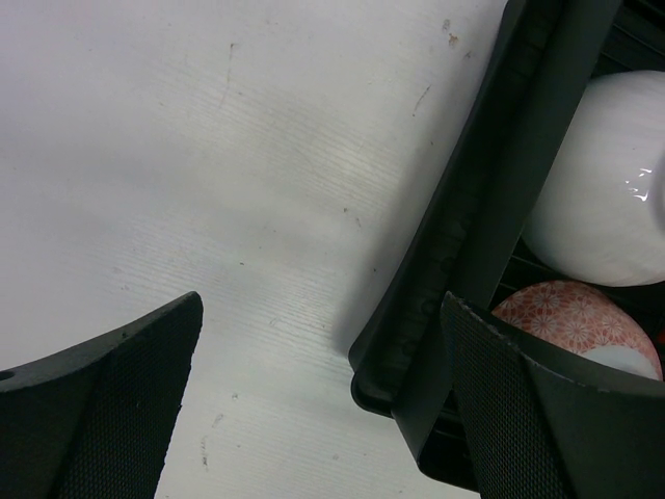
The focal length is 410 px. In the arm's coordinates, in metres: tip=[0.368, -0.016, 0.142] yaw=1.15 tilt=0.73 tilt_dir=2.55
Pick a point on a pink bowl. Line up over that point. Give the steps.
Pink bowl: at (568, 314)
Going straight down, the gripper lands at: (295, 264)
Error right in the picture ≈ 0.142 m
Error up in the picture ≈ -0.015 m
Picture right, in the arm's axes = (cos(yaw), sin(yaw)) = (cos(1.15), sin(1.15)) = (0.408, 0.913)
Picture up, in the arm's axes = (-sin(yaw), cos(yaw)) = (-0.913, 0.408)
Move = error right × picture right + error up × picture up = 0.142 × (0.408, 0.913) + (-0.015) × (-0.913, 0.408) = (0.072, 0.124) m
Goal = tip + move = (0.368, -0.016) + (0.072, 0.124) = (0.440, 0.108) m
Distance to move = √(0.072² + 0.124²) = 0.143 m
Lined up before moving (within 0.02 m)? 0.143 ≥ 0.02, so no
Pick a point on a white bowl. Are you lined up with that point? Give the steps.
White bowl: at (594, 228)
Going straight down, the gripper lands at: (295, 264)
Error right in the picture ≈ 0.141 m
Error up in the picture ≈ 0.031 m
Picture right, in the arm's axes = (cos(yaw), sin(yaw)) = (cos(1.15), sin(1.15)) = (0.408, 0.913)
Picture up, in the arm's axes = (-sin(yaw), cos(yaw)) = (-0.913, 0.408)
Move = error right × picture right + error up × picture up = 0.141 × (0.408, 0.913) + 0.031 × (-0.913, 0.408) = (0.029, 0.141) m
Goal = tip + move = (0.368, -0.016) + (0.029, 0.141) = (0.397, 0.125) m
Distance to move = √(0.029² + 0.141²) = 0.144 m
Lined up (within 0.02 m)? 0.144 ≥ 0.02, so no
